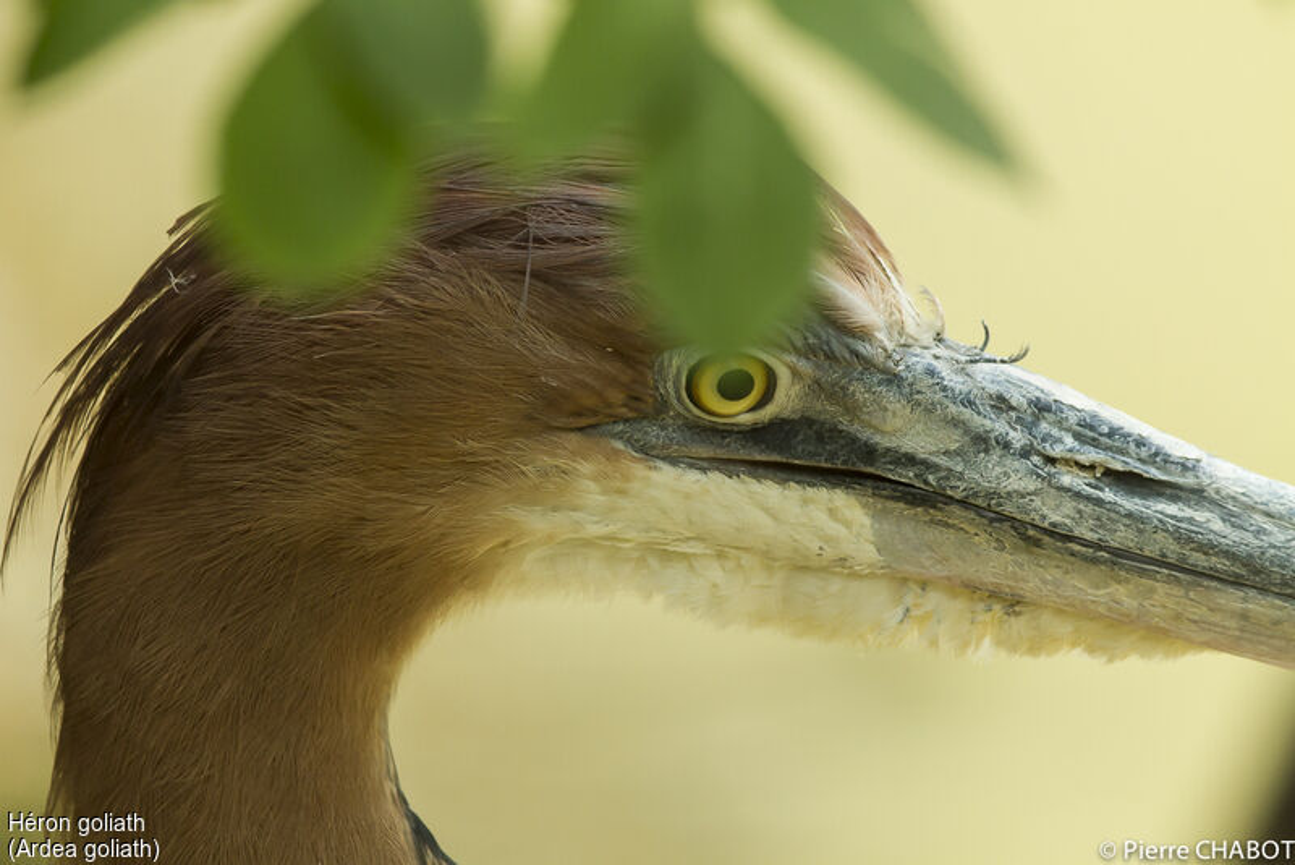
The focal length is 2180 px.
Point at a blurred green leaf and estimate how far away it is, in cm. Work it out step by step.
Pixel: (726, 216)
Edge pixels: (713, 60), (732, 349)
Apparent span = √((732 − 713)² + (349 − 60)²) = 290 px
Actual span ≈ 4.2 cm
Distance from the camera = focal length × actual span / apparent span = 2180 × 4.2 / 290 = 31.6 cm
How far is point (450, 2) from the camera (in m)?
0.325
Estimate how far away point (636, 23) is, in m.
0.319
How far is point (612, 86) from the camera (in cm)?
31.8
